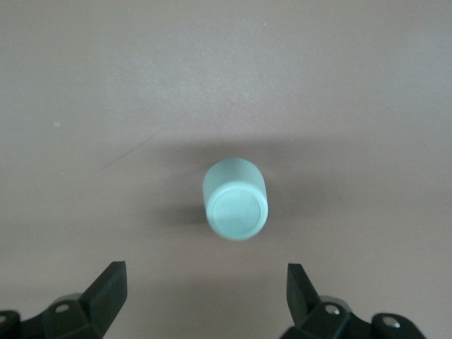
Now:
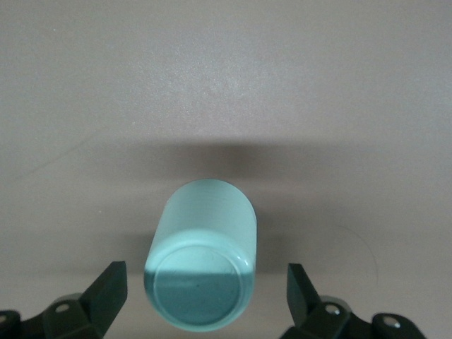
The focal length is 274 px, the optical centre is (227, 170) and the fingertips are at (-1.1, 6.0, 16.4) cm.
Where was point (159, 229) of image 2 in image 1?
[205, 188]
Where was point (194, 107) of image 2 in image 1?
[221, 112]
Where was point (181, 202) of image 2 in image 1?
[219, 171]
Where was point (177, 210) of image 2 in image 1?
[218, 175]
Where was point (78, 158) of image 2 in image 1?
[146, 149]
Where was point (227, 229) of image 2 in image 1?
[251, 181]
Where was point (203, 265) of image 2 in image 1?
[239, 200]
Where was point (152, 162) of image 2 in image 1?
[194, 149]
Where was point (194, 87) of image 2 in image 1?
[220, 99]
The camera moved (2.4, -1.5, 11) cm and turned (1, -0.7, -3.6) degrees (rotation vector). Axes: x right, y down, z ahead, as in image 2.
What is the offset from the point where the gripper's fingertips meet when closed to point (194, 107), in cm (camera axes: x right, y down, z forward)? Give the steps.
In image 1: (221, 112)
Lens distortion: small
With the camera's turn undone = (221, 112) rotated by (-1, 0.7, 3.6) degrees = (228, 117)
Disparity in x = 228 - 194 = 34 px
Pixels from centre = 228 - 227 = 1 px
Depth = (focal length × move right - pixels from centre × move ahead) / disparity = (274 × 2.4 - 1 × 11) / 34 = (657.6 - 11) / 34 = 646.6 / 34 = 19.0 cm
Right of the camera = (x - centre x) × depth / focal length = (194 - 227) × 19.0 / 274 = -2.3 cm
Down from the camera = (y - centre y) × depth / focal length = (107 - 170) × 19.0 / 274 = -4.4 cm
From the fingertips = (right, down, depth) - fingertips = (-2.3, -4.4, 19.0) - (-1.1, 6.0, 16.4) = (-1.2, -10.4, 2.6) cm
Between the fingers? no
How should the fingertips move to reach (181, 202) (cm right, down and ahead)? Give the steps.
In image 1: (219, 171)
Lens distortion: small
With the camera's turn undone = (219, 171) rotated by (-1, 0.7, 3.6) degrees = (222, 175)
Disparity in x = 222 - 181 = 41 px
Pixels from centre = 222 - 227 = -5 px
Depth = (focal length × move right - pixels from centre × move ahead) / disparity = (274 × 2.4 - (-5) × 11) / 41 = (657.6 - (-55)) / 41 = 712.6 / 41 = 17.4 cm
Right of the camera = (x - centre x) × depth / focal length = (181 - 227) × 17.4 / 274 = -2.9 cm
Down from the camera = (y - centre y) × depth / focal length = (202 - 170) × 17.4 / 274 = 2.0 cm
From the fingertips = (right, down, depth) - fingertips = (-2.9, 2.0, 17.4) - (-1.1, 6.0, 16.4) = (-1.8, -4.0, 1.0) cm
Between the fingers? no
